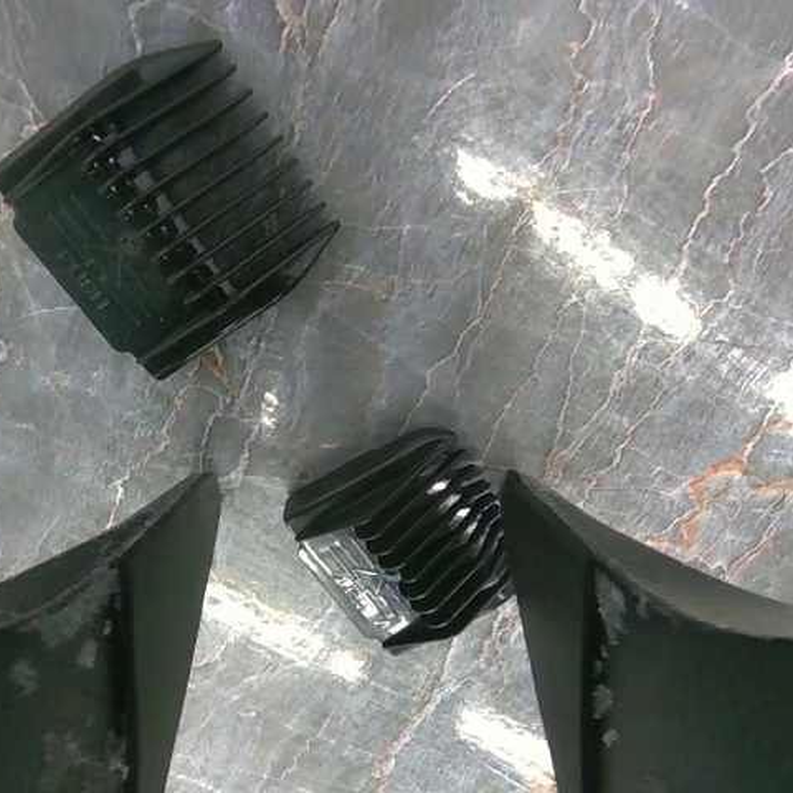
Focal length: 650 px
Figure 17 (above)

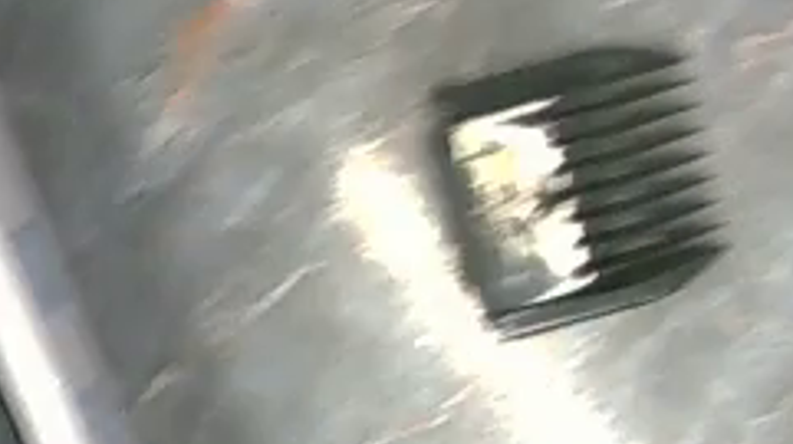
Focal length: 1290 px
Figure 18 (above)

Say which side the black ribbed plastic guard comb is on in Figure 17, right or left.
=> left
